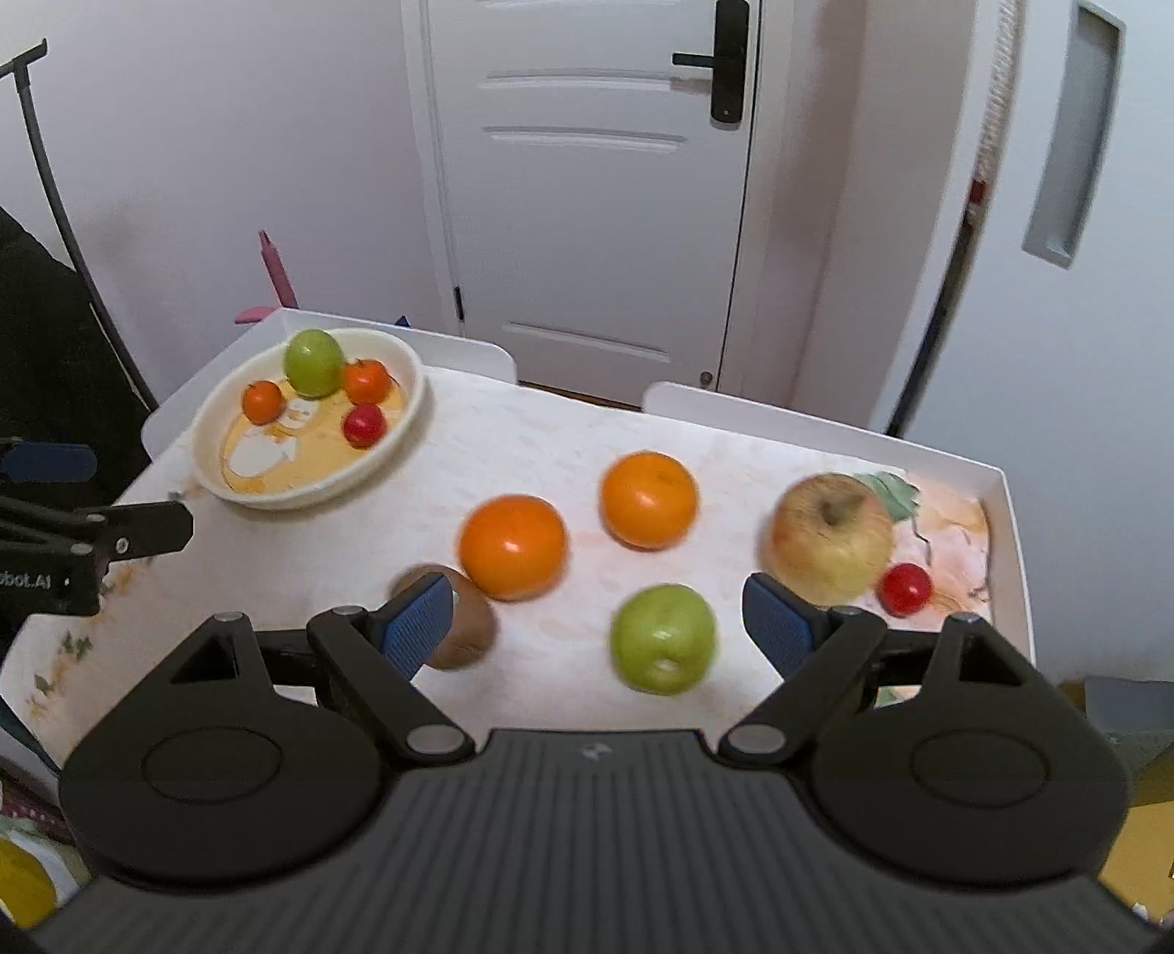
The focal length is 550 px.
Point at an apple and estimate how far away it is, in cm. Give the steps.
Pixel: (666, 630)
Edges: (610, 639), (715, 639)
Span in pixels = 715 - 610 = 105 px
Physical span ≈ 4.9 cm
Distance from the camera = focal length · physical span / span in pixels = 550 · 4.9 / 105 = 25.7 cm
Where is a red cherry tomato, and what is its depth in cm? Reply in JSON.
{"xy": [907, 588], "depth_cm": 27.3}
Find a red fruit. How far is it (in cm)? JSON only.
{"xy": [365, 425], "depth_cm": 36.6}
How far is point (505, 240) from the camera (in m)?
1.334
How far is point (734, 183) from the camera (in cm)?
103.7
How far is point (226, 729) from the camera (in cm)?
5.0
